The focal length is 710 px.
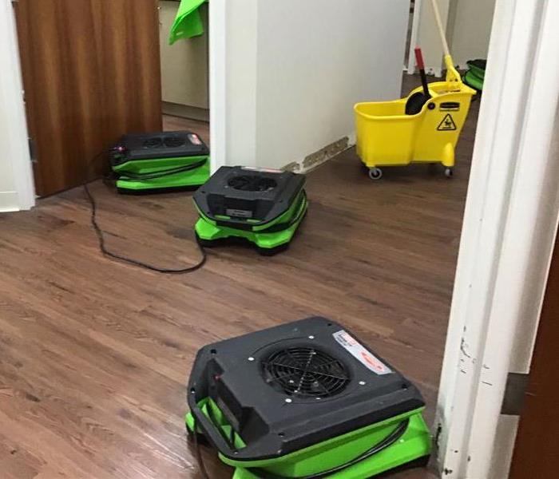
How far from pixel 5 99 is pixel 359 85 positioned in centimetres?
175

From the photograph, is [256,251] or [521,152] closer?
[521,152]

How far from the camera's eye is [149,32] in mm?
3135

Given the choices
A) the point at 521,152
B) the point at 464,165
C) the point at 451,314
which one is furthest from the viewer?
the point at 464,165

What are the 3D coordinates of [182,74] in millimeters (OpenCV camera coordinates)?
(-555, -943, 4039)

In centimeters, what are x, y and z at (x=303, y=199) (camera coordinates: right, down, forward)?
(9, -15, 267)

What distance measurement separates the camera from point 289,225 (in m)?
2.51

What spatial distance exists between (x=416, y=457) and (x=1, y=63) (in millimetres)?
2012

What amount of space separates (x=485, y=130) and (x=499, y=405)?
52 cm

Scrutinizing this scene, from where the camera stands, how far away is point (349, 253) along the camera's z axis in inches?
99.0

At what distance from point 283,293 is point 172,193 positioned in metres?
0.99

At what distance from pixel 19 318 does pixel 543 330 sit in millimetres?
1436

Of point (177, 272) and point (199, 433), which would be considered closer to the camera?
point (199, 433)

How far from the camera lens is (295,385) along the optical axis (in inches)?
58.2

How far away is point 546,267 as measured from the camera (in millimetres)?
1271

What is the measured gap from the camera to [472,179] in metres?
1.35

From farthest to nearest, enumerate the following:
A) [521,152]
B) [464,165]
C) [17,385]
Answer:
[464,165], [17,385], [521,152]

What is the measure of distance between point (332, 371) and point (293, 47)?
1788 millimetres

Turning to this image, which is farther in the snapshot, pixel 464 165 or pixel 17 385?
pixel 464 165

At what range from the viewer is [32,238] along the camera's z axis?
2533mm

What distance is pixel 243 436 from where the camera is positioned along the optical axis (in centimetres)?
141

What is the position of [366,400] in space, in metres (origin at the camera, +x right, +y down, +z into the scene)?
(0.18, 0.33, 1.44)

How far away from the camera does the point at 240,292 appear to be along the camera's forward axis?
222cm
